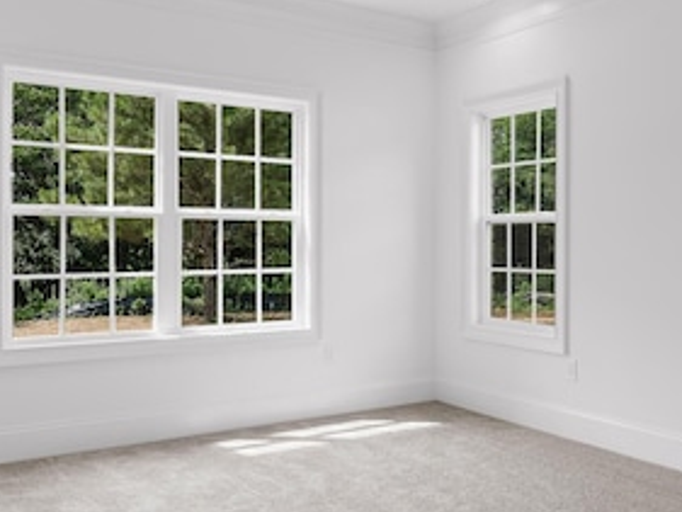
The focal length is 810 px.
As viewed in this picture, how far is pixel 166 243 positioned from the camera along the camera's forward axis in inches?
193

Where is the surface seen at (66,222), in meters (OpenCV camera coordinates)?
(-1.51, -0.19, 4.61)

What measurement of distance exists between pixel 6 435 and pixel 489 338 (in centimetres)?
292

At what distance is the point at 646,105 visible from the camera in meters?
4.22

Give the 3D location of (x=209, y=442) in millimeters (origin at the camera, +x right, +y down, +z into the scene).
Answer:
(-740, 1063, 4716)

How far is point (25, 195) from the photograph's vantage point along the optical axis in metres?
4.50

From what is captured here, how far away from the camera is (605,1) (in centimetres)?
443

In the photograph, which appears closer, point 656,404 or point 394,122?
point 656,404

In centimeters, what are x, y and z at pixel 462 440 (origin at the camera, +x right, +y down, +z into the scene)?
(70, 106, 467)

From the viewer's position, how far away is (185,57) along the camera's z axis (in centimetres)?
484

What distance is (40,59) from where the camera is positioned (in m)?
4.38

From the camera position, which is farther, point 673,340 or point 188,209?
point 188,209

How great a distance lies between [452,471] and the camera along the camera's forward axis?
13.3ft

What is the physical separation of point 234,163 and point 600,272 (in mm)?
2343

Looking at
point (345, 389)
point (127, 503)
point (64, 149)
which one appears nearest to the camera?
point (127, 503)

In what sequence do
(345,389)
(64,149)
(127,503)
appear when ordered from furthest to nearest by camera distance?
(345,389)
(64,149)
(127,503)

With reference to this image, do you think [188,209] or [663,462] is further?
[188,209]

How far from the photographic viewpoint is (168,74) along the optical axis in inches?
188

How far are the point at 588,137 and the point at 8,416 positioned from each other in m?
3.51

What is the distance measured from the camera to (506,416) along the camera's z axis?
516 centimetres

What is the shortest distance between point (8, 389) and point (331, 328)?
198 centimetres

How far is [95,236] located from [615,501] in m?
3.08

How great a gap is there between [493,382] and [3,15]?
142 inches
